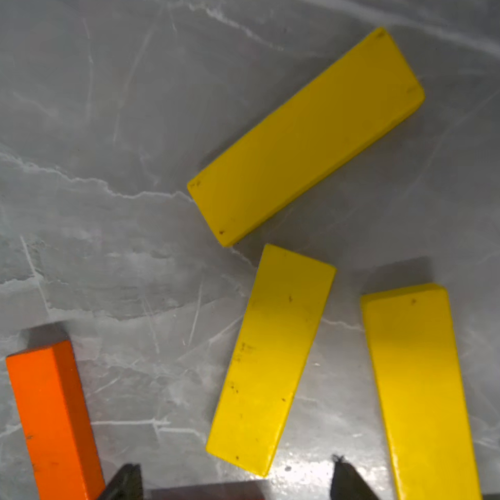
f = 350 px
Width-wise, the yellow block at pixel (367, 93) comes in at 3.1 cm.
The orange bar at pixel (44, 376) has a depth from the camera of 17.1 cm.
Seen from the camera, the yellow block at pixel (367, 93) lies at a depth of 12.7 cm.
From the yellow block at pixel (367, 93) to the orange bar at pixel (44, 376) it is 18.3 cm.
